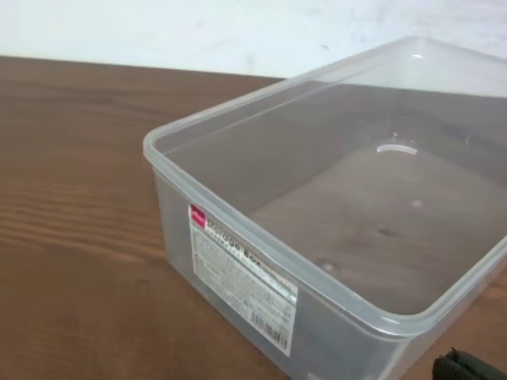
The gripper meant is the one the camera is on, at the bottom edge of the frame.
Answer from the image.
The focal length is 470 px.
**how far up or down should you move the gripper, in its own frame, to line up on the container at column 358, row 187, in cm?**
9.2 cm down

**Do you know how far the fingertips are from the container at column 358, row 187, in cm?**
35.1 cm

